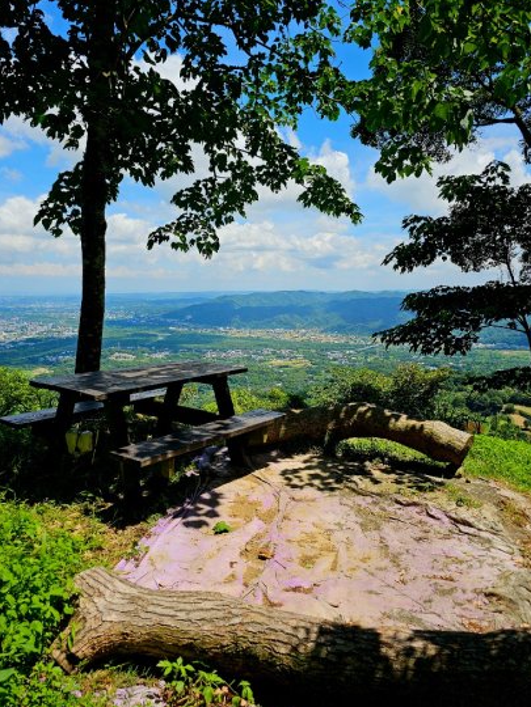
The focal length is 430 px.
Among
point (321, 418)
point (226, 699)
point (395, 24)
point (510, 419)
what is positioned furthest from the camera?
point (510, 419)

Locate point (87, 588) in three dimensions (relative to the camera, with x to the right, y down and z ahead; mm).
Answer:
(-1357, 1789, 3328)

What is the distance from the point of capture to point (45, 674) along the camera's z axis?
9.49 ft

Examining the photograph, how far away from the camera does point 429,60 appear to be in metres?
3.21

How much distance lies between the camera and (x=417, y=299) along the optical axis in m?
11.6

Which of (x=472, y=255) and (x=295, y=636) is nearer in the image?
(x=295, y=636)

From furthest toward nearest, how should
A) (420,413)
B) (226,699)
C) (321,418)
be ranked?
1. (420,413)
2. (321,418)
3. (226,699)

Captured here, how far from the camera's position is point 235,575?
4.17m

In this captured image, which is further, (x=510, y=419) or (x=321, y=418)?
(x=510, y=419)

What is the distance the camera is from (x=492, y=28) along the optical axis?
3103 mm

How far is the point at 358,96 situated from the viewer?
8.53 meters

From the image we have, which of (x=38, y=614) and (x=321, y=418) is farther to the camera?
(x=321, y=418)

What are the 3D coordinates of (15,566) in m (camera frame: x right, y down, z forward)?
(-1.77, 1.50, 3.08)

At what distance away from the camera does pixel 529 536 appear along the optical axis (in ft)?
17.9

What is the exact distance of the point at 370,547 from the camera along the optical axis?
4.84 meters

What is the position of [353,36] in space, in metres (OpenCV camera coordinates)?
(1.56, -5.64, 7.55)

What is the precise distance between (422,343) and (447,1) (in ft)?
30.8

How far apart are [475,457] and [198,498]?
6.21 metres

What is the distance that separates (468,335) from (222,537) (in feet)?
30.6

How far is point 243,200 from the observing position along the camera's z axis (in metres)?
9.83

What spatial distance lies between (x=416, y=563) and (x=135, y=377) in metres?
4.29

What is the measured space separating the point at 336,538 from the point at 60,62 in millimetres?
6634

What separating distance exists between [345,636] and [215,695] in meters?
0.92
